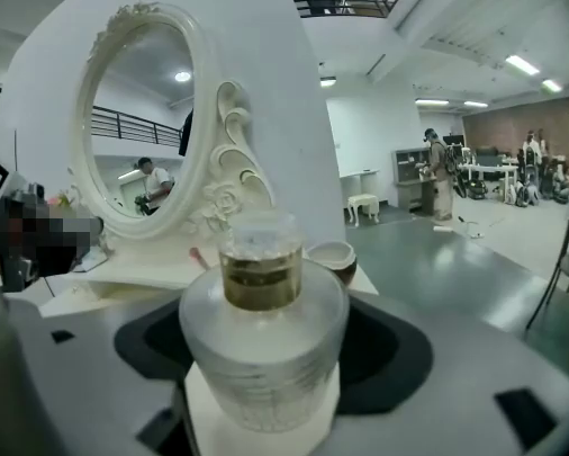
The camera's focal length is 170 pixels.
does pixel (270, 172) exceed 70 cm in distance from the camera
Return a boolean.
False
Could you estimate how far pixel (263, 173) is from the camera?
It's roughly 31.1 cm from the lens.
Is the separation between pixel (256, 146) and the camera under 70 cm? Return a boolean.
True
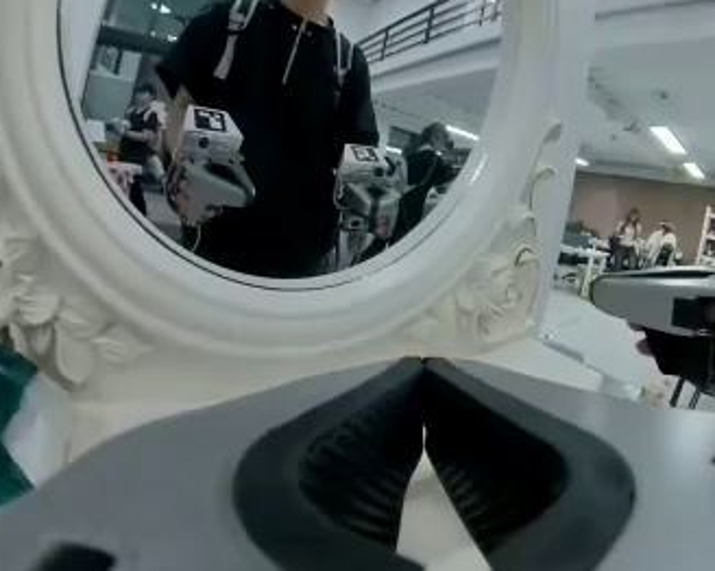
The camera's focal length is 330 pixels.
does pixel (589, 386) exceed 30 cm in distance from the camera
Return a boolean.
True
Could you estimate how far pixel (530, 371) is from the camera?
It's roughly 39.6 cm from the lens.
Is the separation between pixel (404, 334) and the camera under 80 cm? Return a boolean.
True
